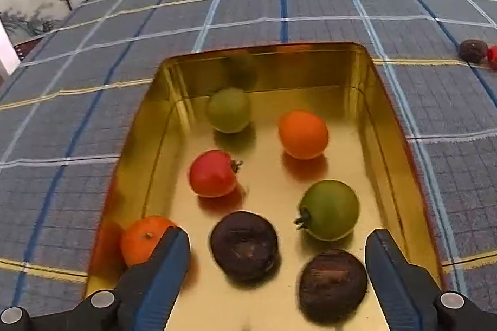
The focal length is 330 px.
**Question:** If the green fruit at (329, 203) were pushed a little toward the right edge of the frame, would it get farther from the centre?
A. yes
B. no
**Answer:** A. yes

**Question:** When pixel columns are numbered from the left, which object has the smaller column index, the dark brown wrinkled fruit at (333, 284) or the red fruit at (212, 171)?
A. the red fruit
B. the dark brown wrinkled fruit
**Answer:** A. the red fruit

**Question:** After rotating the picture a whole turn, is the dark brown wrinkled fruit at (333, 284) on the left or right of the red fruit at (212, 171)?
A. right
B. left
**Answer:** A. right

